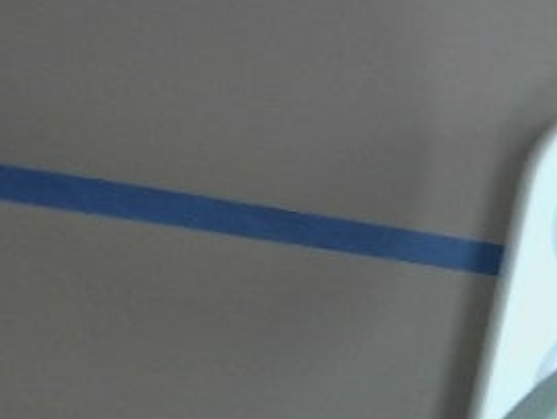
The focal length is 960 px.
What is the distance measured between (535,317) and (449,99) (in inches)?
2.87

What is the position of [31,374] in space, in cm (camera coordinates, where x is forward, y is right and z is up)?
(25.8, -6.5, -4.4)

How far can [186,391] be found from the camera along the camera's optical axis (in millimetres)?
269

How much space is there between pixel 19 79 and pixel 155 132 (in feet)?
0.123

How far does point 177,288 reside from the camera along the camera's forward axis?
0.266 meters

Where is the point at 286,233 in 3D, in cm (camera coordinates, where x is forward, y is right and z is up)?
(27.1, 0.2, -0.7)

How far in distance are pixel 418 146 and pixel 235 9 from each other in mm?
66

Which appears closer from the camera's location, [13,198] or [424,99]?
[13,198]

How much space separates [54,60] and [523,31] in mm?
137

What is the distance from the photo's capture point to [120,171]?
25.9 cm

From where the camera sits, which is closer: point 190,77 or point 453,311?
point 190,77

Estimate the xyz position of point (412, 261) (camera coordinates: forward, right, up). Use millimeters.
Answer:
(281, 39, -15)

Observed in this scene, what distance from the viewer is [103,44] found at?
0.838ft

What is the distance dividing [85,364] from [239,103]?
0.082m

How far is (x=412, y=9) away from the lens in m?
0.275

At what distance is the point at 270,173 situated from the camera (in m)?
0.269

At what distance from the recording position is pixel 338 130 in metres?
0.273

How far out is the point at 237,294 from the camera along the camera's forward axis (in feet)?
0.885

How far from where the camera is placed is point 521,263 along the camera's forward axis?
29.0cm

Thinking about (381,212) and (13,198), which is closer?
(13,198)

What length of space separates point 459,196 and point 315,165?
4.6 cm
